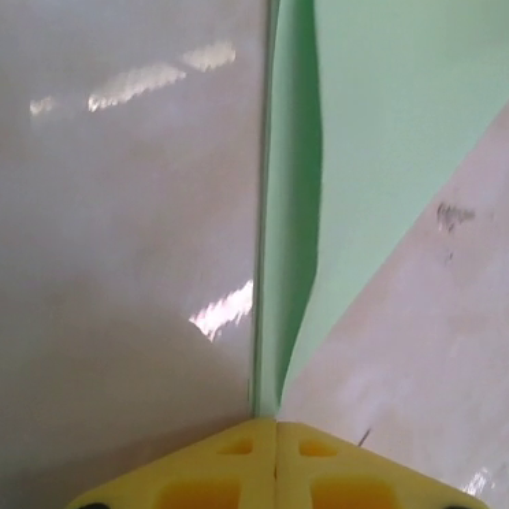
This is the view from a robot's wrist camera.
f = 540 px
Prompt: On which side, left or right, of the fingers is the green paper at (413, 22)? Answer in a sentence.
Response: With the gripper as reference, the green paper at (413, 22) sits to the right.

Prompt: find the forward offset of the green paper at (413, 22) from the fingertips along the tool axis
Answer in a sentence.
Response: The approach depth from the fingertips to the green paper at (413, 22) is about 3.8 cm.

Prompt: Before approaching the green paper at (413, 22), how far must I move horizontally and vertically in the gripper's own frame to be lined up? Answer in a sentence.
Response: In the gripper's frame, pointing the fingers straight at the green paper at (413, 22) calls for a shift of 2.5 cm right and 6.7 cm up.

